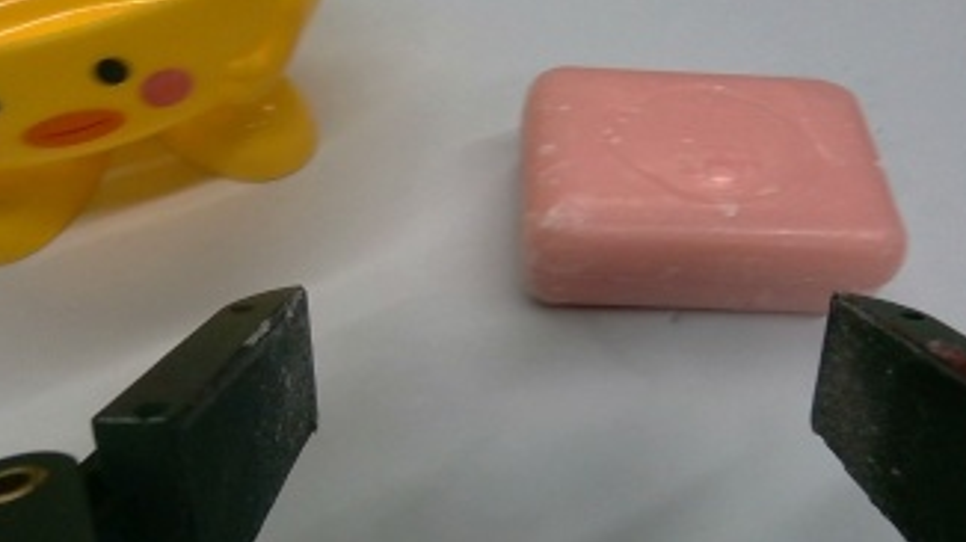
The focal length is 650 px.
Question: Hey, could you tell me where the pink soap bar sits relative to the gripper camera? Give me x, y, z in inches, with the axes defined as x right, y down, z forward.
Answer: 1.6, -0.7, 5.0

